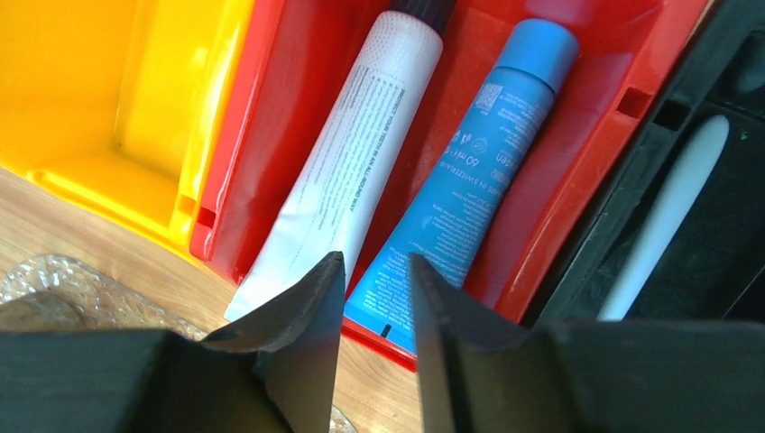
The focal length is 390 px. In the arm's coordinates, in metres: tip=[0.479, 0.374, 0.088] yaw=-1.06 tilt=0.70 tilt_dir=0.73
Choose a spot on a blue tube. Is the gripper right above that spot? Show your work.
Blue tube: at (439, 232)
Spot straight below the gripper: (390, 224)
Error right in the image ≈ 0.029 m
Error up in the image ≈ 0.008 m (measured parallel to the ground, though from here the point appears below the landing spot)
Image right, in the arm's axes = (cos(yaw), sin(yaw)) = (cos(-1.06), sin(-1.06)) = (0.489, -0.872)
Image up, in the arm's axes = (-sin(yaw), cos(yaw)) = (0.872, 0.489)
Move = error right × image right + error up × image up = 0.029 × (0.489, -0.872) + 0.008 × (0.872, 0.489) = (0.021, -0.021) m
New position = tip + move = (0.479, 0.374) + (0.021, -0.021) = (0.500, 0.353) m
Distance to move = √(0.021² + (-0.021)²) = 0.030 m
Lined up (within 0.02 m)? 0.030 ≥ 0.02, so no
